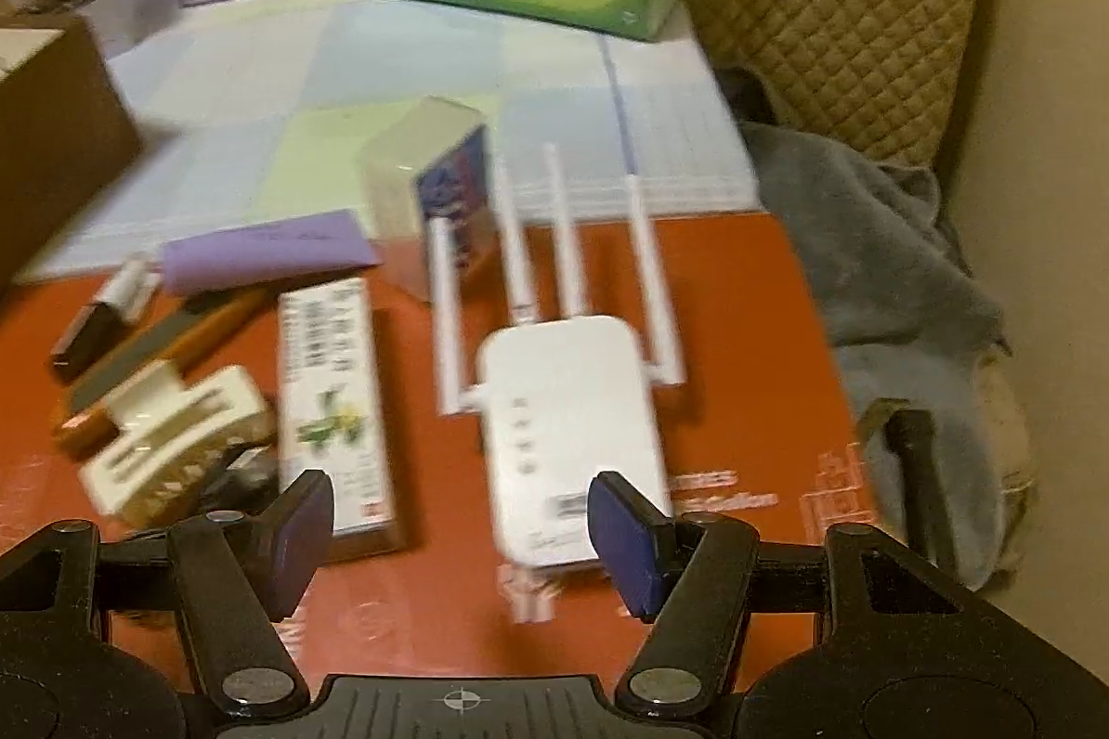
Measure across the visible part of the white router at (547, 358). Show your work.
Actual size ≈ 9.3 cm
Endpoints: (436, 380), (677, 333)
Size in pixels = √((677 - 436)² + (380 - 333)²) = 246 px
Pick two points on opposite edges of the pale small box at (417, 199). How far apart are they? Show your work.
Actual size ≈ 5.5 cm
Endpoints: (367, 203), (488, 195)
Size in pixels = √((488 - 367)² + (203 - 195)²) = 121 px
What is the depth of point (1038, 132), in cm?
55.8
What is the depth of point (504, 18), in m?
0.509
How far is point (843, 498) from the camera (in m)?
0.240
